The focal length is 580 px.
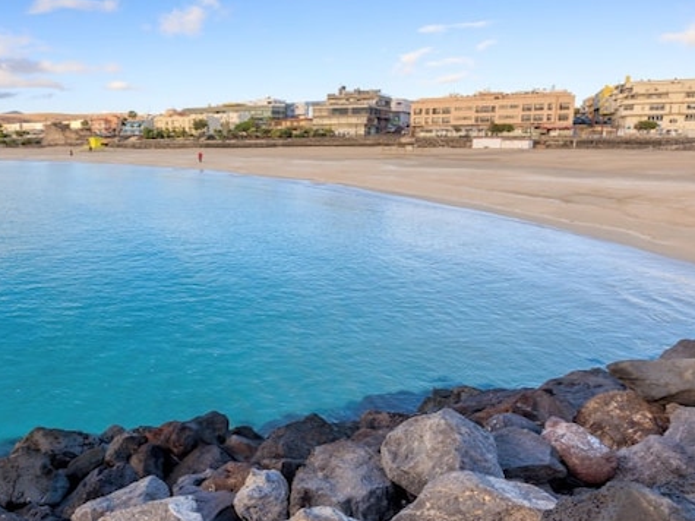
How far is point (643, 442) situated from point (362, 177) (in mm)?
41796

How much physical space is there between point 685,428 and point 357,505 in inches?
129

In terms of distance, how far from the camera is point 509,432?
6.02 meters

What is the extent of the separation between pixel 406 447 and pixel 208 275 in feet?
41.3

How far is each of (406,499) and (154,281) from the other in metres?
12.4

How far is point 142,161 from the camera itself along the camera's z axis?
235ft

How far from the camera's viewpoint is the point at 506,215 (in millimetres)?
28293

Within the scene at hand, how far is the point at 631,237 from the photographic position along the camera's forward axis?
22.9m

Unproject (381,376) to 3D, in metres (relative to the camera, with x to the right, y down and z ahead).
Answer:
(0.45, 2.06, 11.05)

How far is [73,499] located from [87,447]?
5.59ft

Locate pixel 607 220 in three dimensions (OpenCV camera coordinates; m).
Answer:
(9.97, -1.77, 26.28)

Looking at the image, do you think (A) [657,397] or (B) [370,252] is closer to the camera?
(A) [657,397]

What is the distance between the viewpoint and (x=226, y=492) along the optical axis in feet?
17.9

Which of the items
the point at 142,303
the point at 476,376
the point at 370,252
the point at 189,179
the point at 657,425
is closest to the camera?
the point at 657,425

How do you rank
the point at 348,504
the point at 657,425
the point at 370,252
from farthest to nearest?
the point at 370,252, the point at 657,425, the point at 348,504

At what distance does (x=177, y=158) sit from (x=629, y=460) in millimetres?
76056

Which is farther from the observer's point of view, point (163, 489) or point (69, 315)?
point (69, 315)

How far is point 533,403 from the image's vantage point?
8.00 meters

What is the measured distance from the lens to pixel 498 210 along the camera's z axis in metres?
29.8

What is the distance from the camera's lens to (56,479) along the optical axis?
6.61 metres

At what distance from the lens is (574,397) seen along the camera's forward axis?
8.79 m

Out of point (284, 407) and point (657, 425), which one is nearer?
point (657, 425)

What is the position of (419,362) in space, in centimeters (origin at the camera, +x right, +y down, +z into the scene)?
(118, 188, 1177)
